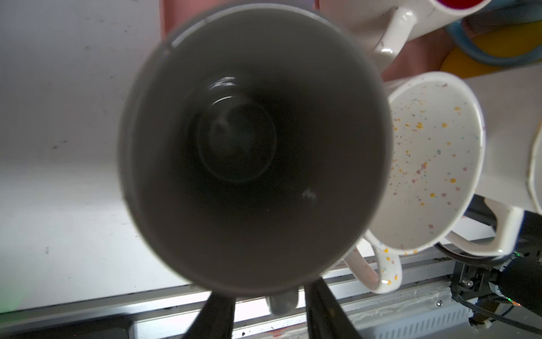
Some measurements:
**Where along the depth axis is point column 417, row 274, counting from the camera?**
About 26.2 cm from the camera.

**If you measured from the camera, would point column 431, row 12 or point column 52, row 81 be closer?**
Going with point column 431, row 12.

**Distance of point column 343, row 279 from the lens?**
22.7 cm from the camera.

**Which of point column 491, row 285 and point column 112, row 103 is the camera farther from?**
Point column 491, row 285 is more distant.

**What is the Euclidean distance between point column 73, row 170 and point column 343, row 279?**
Approximately 27.5 cm.

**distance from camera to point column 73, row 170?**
About 13.7 cm.

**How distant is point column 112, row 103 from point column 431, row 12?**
Straight line: 20.6 cm.

